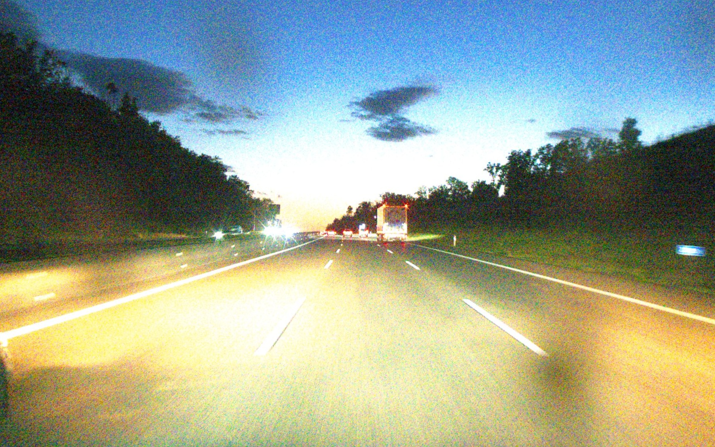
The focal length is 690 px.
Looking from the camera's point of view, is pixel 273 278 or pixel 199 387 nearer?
pixel 199 387

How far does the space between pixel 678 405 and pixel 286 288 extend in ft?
37.2

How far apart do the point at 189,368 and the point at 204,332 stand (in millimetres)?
2448

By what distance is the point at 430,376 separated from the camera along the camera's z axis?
679 centimetres

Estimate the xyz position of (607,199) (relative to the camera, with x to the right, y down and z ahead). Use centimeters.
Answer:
(1746, -160, 4762)

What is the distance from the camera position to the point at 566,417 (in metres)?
5.45

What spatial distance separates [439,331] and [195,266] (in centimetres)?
1628

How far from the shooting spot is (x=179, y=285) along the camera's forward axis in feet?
55.2

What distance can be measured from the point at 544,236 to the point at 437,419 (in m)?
45.8

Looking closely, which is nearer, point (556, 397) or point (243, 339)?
point (556, 397)

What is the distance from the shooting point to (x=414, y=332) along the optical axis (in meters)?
9.67

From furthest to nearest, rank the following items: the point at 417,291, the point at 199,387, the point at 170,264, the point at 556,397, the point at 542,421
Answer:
the point at 170,264 > the point at 417,291 > the point at 199,387 > the point at 556,397 > the point at 542,421

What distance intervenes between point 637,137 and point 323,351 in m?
78.6

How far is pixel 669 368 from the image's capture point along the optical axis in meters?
7.25

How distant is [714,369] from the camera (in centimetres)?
717

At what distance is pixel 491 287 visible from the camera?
55.1 feet

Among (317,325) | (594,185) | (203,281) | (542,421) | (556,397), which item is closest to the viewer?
(542,421)

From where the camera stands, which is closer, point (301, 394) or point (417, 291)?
point (301, 394)

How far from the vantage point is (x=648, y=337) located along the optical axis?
9.35 m

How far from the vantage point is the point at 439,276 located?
64.9 feet

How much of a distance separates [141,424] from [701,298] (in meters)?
12.6

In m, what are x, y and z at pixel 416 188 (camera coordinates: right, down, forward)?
(6.38, -3.63, 73.92)

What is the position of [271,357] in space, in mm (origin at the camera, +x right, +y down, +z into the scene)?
(-977, 1440, 7821)
